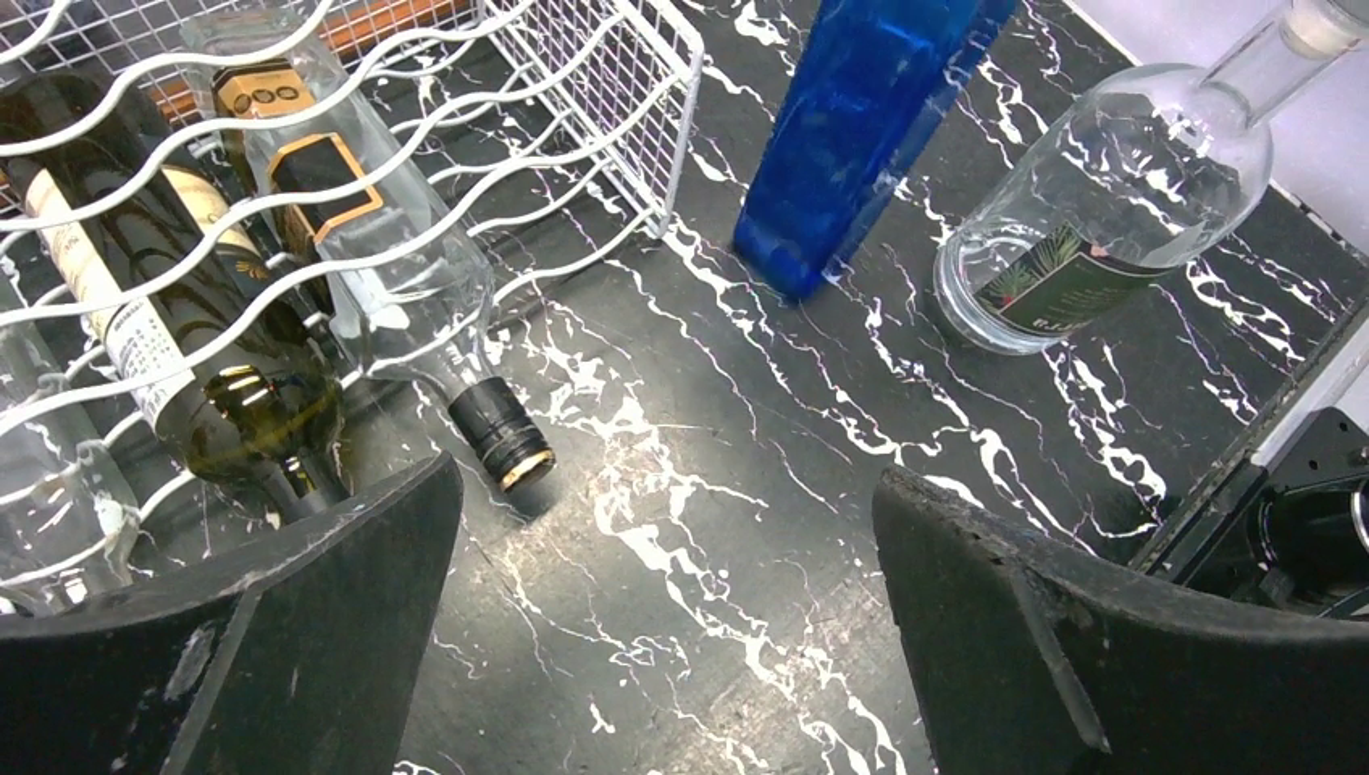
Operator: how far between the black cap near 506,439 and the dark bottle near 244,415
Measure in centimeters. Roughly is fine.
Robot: 11 cm or so.
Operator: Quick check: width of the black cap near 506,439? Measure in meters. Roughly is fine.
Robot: Just about 0.03 m.
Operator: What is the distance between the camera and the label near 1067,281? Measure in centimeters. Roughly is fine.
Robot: Roughly 35 cm.
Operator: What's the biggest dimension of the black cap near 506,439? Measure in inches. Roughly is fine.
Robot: Around 2 in, longest side.
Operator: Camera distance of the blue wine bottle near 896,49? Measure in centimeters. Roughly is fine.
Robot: 27 cm from the camera.
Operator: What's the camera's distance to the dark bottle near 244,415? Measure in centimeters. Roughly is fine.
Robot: It's 29 cm away.
